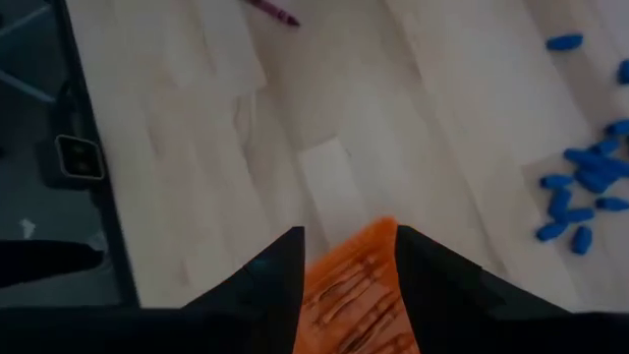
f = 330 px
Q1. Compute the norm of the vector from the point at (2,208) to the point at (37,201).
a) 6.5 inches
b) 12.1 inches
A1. a)

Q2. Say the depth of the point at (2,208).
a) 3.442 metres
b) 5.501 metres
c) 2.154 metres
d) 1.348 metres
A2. d)

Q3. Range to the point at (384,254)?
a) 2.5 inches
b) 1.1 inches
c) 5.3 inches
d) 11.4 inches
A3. d)

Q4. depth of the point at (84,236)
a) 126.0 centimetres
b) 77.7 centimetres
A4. a)

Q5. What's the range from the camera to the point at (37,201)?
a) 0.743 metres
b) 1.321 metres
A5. b)

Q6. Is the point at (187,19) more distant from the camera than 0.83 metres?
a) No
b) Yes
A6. a)

